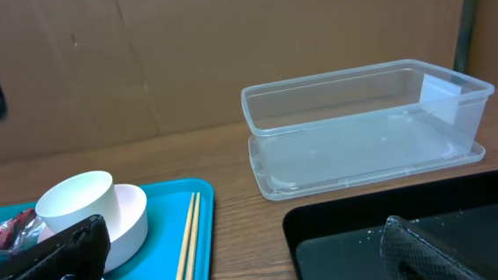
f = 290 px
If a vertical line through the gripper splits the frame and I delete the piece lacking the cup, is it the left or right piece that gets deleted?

right

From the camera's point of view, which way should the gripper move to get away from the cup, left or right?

right

